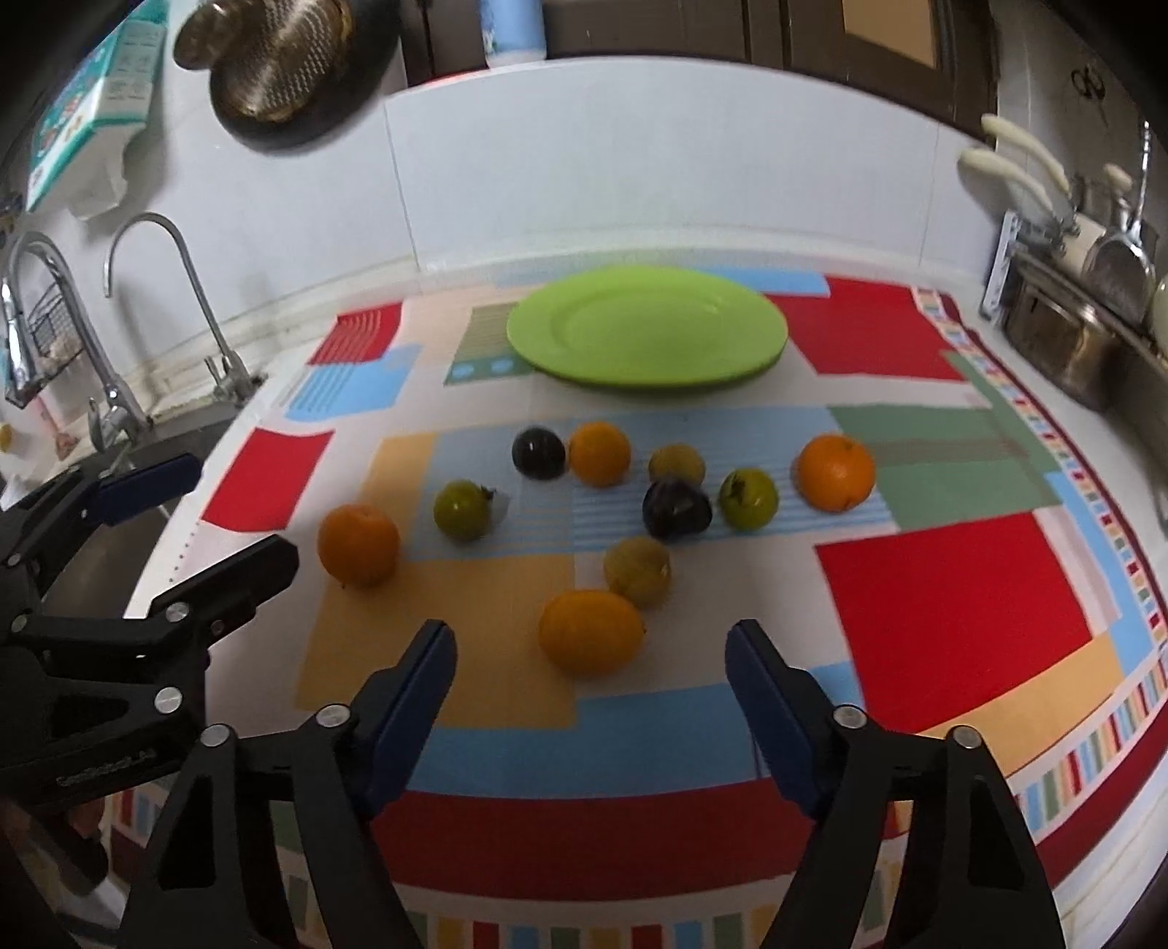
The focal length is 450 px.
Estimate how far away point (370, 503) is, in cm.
23.5
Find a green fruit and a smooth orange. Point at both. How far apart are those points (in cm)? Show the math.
Green fruit: pixel (748, 498), depth: about 18.7 cm
Smooth orange: pixel (358, 542), depth: about 17.7 cm
Gap across the image: about 17.1 cm
Depth gap = 18.7 - 17.7 = 1.0 cm
Total distance = sqrt(gap across the image^2 + depth gap^2) = sqrt(17.1^2 + 1.0^2) = 17.1 cm
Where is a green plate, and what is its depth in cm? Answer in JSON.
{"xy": [642, 328], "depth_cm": 33.7}
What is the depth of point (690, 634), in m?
0.171
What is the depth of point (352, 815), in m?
0.046
